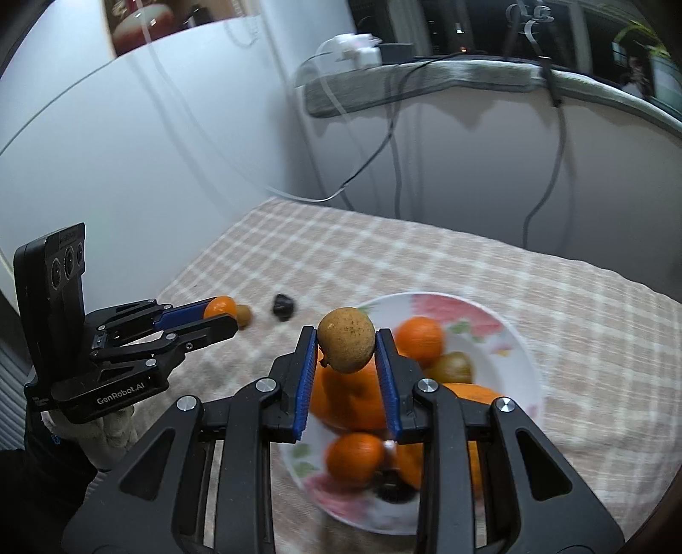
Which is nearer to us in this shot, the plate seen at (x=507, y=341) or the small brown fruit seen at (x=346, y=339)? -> Closer: the small brown fruit
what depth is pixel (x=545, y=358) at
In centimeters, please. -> 15.7 cm, roughly.
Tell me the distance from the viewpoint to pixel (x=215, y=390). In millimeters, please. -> Estimated at 214 mm.
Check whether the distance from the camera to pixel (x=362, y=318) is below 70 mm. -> No.
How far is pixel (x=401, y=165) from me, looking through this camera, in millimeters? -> 447 mm from the camera.
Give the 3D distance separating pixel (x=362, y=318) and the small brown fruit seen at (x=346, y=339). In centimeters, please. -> I get 1.3 cm.
